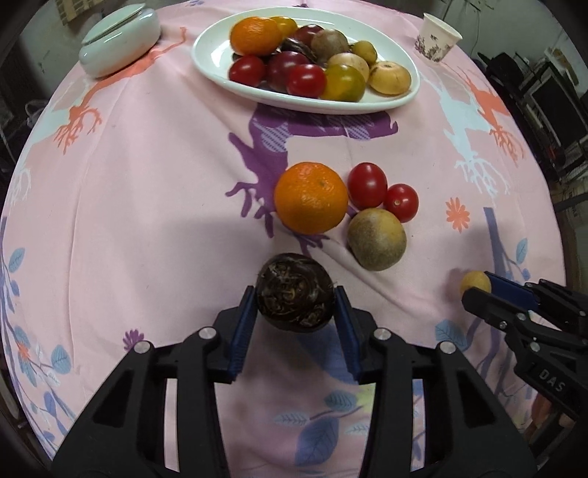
If the image were wrongly displayed as its mirror image, which way would one look from the brownish round fruit near (x=294, y=294) to find the tan fruit near (x=388, y=77), left or right? Answer: left
Moving the center of a region of interest from the brownish round fruit near (x=294, y=294) over to the tan fruit near (x=388, y=77), is the horizontal move to the right or left? Answer: right
If you set aside whichever of the tan fruit near (x=388, y=77) and the brownish round fruit near (x=294, y=294) is farther from the camera, is the brownish round fruit near (x=294, y=294) what remains? Answer: yes
